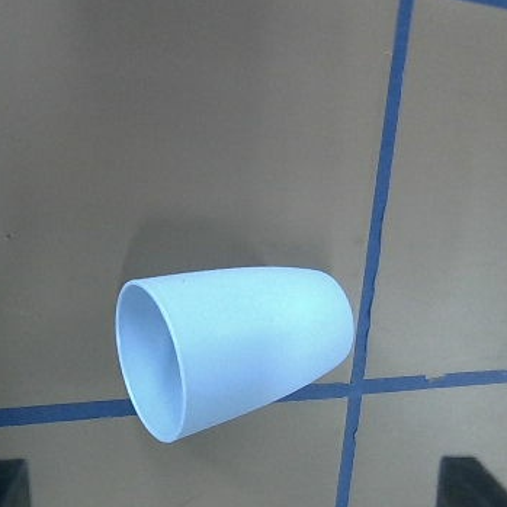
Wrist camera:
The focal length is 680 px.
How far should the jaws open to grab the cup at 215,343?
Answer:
6.8 cm
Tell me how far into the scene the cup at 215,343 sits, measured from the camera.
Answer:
29.8 cm
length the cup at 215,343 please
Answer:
11.9 cm
